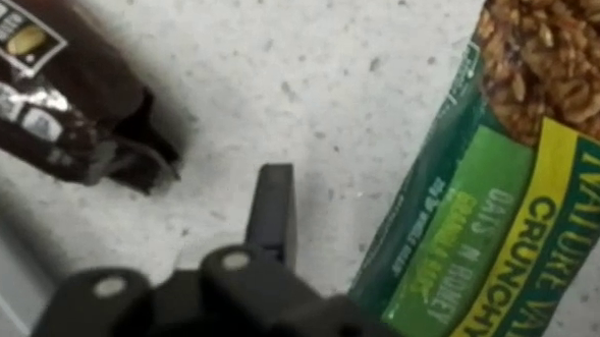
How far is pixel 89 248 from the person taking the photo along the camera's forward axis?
0.19m

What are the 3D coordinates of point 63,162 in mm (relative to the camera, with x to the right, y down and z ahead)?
(-49, -2, 159)

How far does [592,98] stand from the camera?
0.469 feet

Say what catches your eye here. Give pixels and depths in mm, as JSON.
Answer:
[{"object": "green granola bar", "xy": [573, 42], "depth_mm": 142}]

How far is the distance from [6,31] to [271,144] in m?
0.06

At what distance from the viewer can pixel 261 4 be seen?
16.5cm

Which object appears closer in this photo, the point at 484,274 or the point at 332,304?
the point at 332,304

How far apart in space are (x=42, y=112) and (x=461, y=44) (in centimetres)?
9.0

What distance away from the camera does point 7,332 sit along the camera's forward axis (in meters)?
0.20

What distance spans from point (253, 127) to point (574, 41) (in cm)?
7.4

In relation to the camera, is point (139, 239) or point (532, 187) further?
point (139, 239)

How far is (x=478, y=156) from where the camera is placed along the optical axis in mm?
148

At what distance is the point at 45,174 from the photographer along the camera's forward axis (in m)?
0.18

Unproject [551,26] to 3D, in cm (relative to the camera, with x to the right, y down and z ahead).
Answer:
(4.9, -2.8, 14.2)

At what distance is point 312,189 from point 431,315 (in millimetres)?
41

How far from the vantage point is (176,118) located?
0.576 ft

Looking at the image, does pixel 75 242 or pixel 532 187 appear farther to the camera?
pixel 75 242

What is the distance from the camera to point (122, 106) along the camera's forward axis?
0.493 ft
